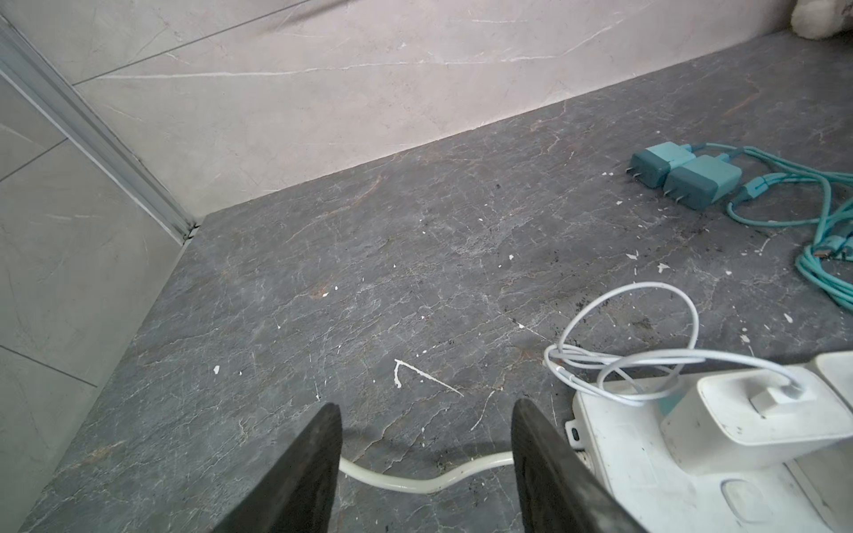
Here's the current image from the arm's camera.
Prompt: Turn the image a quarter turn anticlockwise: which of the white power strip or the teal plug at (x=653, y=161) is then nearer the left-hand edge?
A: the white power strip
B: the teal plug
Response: B: the teal plug

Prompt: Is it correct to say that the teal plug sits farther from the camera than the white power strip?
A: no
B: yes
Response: B: yes

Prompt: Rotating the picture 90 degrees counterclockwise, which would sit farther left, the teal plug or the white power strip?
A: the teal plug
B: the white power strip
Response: A: the teal plug

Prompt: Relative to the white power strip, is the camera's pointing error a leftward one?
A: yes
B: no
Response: A: yes

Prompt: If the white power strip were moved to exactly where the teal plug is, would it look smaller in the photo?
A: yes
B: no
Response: A: yes

